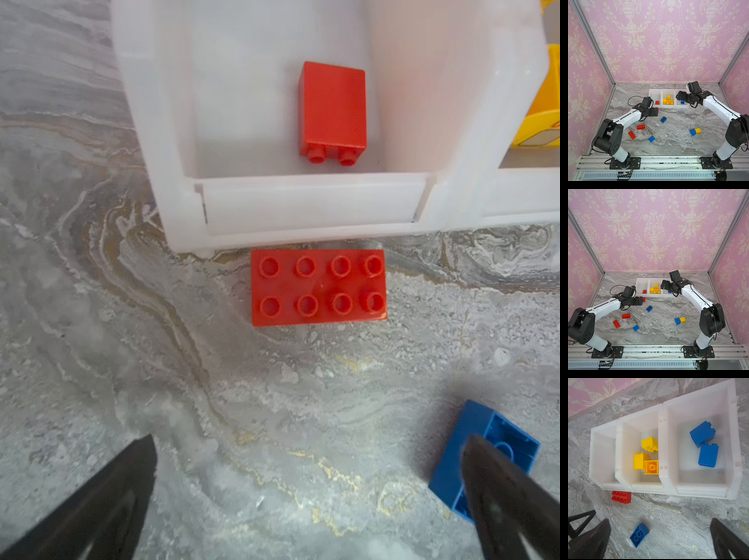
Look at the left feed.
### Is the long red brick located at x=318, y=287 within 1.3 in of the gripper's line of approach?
yes

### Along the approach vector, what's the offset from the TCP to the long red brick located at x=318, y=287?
about 65 mm

